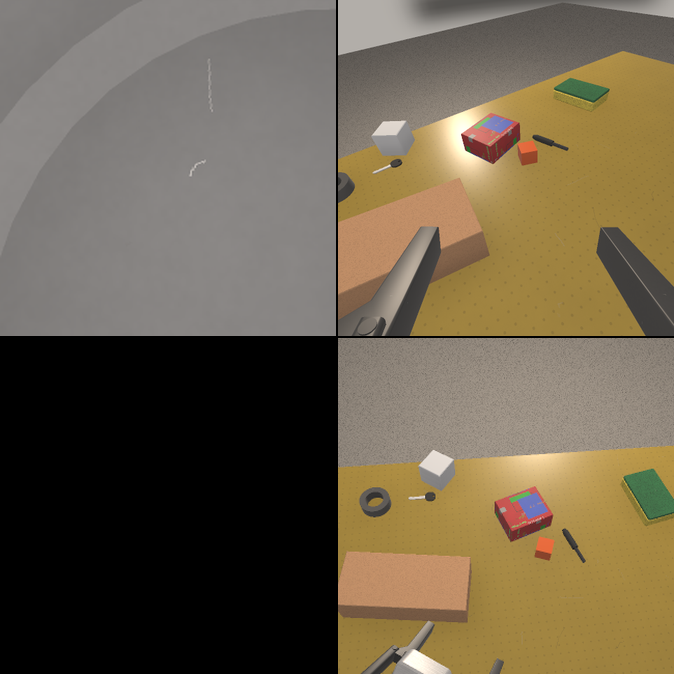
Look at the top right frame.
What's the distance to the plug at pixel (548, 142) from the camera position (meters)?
0.404 m
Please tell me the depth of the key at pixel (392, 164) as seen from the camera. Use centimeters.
40.2 cm
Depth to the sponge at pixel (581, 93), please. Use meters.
0.482 m
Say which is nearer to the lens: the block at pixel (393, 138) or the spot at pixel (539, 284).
The spot at pixel (539, 284)
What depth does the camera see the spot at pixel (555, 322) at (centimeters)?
22.0 cm
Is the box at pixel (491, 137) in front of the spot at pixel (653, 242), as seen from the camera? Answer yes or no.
No
